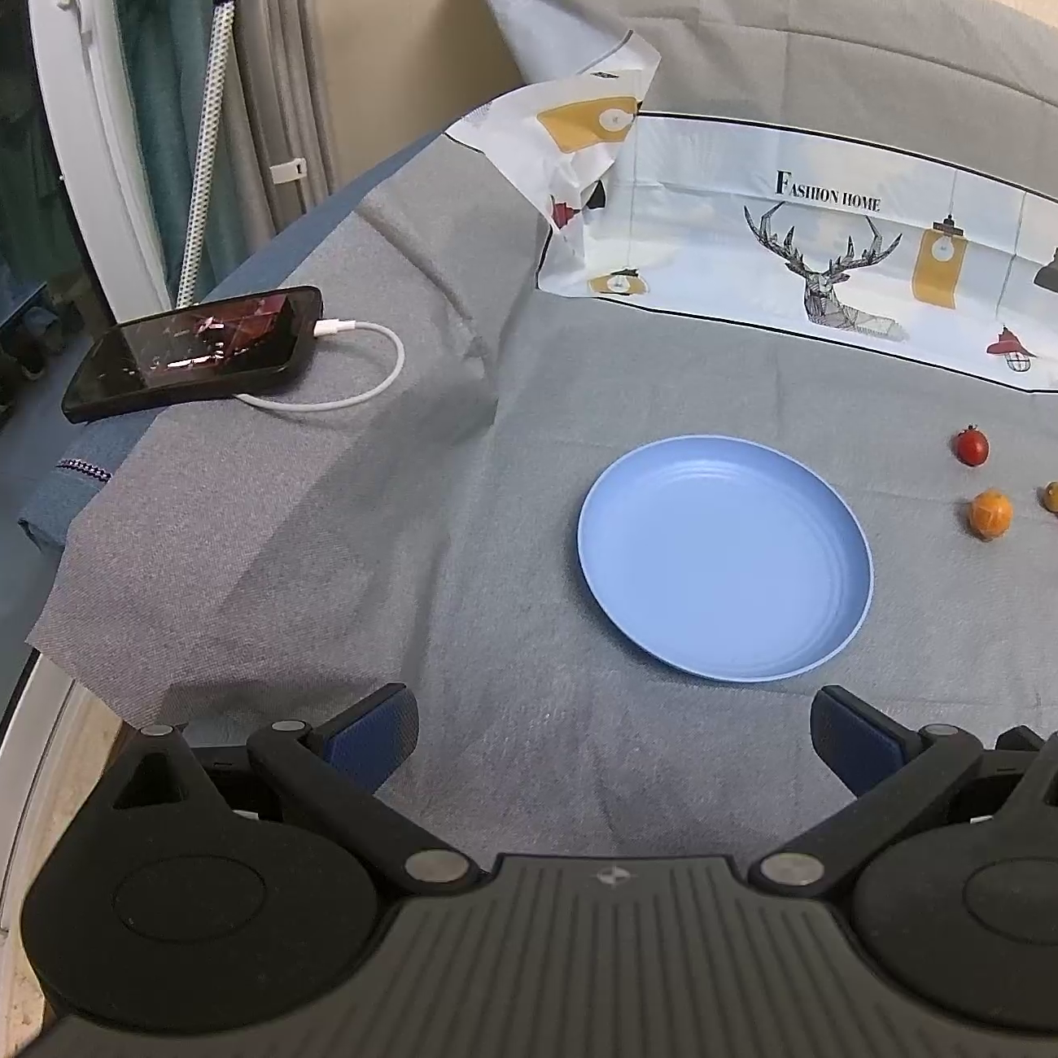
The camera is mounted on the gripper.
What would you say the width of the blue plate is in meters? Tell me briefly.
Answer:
Width-wise, the blue plate comes in at 0.194 m.
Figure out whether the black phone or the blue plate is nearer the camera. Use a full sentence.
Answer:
Between the blue plate and the black phone, the lens is nearest to the black phone.
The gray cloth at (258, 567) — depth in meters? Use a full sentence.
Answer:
The z-distance from the camera to the gray cloth at (258, 567) is 0.222 m.
